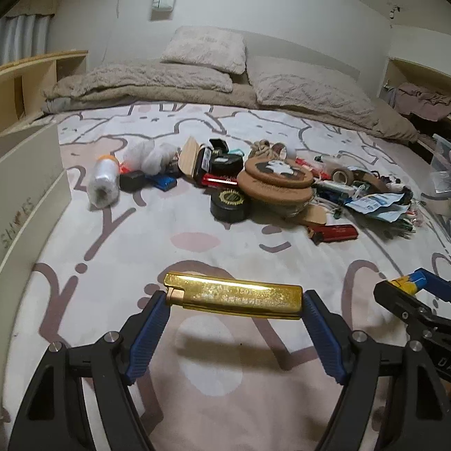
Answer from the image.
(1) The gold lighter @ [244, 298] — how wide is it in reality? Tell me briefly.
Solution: Roughly 1.9 centimeters.
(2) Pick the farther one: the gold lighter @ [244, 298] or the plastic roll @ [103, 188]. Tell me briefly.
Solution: The more distant is the plastic roll.
